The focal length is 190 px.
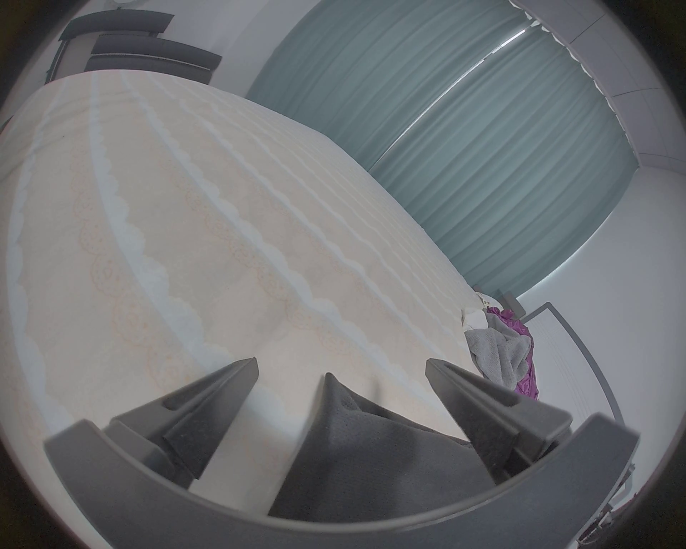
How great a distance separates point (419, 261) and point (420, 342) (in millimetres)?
272

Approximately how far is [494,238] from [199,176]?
68.42 inches

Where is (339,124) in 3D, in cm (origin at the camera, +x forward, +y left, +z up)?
(128.0, 2.3, 124.5)

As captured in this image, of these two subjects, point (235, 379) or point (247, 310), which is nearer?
point (235, 379)

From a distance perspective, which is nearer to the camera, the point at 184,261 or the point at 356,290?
the point at 184,261

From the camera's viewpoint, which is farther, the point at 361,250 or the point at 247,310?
the point at 361,250

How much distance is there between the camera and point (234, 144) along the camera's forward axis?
0.647 feet

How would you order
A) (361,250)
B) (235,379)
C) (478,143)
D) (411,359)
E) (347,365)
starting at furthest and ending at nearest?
(478,143) → (361,250) → (411,359) → (347,365) → (235,379)

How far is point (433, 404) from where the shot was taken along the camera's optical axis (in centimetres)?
14.6

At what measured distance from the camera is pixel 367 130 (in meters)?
1.235

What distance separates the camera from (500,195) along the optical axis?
3.481ft

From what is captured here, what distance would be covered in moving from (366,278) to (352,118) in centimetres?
162.7

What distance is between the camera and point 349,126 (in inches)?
49.73

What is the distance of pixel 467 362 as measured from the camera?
26.8 cm

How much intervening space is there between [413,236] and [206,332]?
2.075ft

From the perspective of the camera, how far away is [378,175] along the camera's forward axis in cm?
136.1

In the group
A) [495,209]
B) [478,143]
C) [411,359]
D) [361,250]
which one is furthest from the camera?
[495,209]

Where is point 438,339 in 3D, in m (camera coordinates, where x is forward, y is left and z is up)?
(0.237, -0.136, -0.092)

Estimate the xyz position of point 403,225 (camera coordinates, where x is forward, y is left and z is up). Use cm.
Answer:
(61.0, -21.2, 17.0)

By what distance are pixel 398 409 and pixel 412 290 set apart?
0.192 meters

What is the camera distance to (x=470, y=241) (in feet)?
4.289

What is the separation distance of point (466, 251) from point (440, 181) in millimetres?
603

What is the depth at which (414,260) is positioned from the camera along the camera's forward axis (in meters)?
0.409
